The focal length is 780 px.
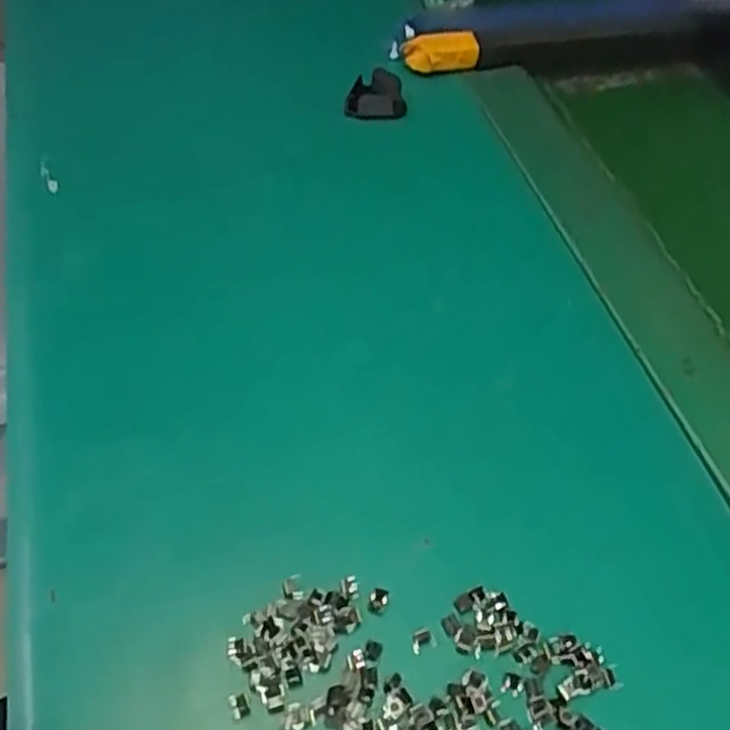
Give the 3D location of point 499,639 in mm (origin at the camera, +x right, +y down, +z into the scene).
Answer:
(52, 106, 300)

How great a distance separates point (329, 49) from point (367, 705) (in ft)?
2.363

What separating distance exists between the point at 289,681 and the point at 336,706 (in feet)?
0.065

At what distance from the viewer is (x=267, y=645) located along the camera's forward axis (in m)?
0.290

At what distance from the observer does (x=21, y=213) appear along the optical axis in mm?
605

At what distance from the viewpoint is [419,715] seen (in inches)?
10.96

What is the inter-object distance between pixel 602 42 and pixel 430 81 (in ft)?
0.420

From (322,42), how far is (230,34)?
0.320 feet

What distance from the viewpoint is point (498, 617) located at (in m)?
0.303

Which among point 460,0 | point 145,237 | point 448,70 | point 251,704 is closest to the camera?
point 251,704

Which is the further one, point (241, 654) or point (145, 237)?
point (145, 237)

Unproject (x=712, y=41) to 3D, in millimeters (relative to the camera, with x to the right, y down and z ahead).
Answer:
(259, -241, 581)

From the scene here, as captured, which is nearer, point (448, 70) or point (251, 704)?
point (251, 704)

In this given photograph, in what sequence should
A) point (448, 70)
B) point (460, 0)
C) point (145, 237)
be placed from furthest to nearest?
1. point (145, 237)
2. point (460, 0)
3. point (448, 70)

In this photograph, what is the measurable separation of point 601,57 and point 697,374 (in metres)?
0.288

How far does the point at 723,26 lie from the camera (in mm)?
579

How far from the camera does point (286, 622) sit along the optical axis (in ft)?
0.975

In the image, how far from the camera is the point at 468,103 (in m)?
0.526

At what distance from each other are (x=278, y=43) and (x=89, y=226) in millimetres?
307

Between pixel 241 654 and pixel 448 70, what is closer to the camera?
pixel 241 654

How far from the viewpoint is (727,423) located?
0.373 m

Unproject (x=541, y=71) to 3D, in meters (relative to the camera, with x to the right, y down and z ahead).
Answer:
(0.132, -0.219, 0.580)

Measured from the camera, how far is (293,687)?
285 millimetres
